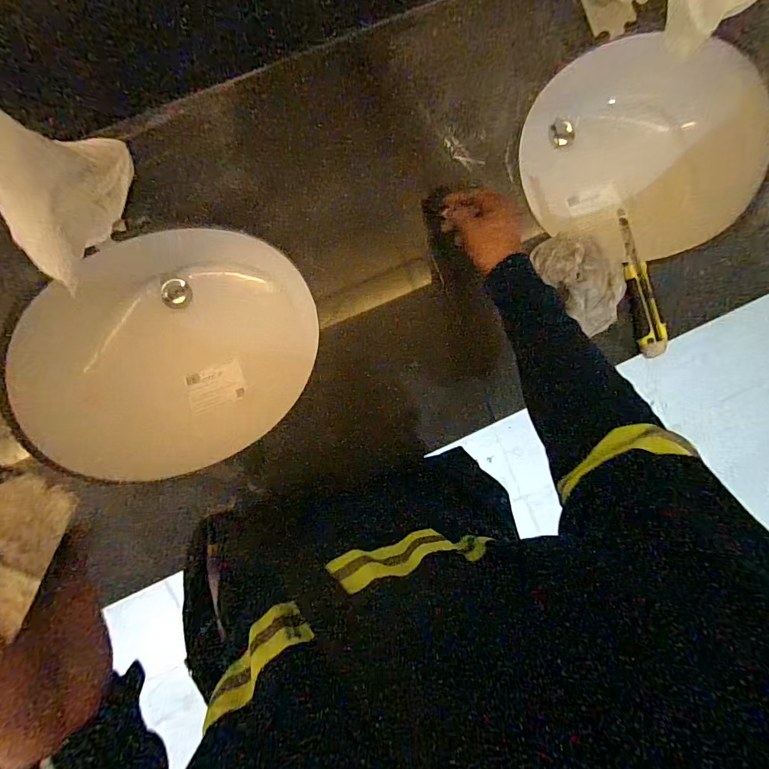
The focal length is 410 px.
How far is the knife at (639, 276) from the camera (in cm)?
62.7
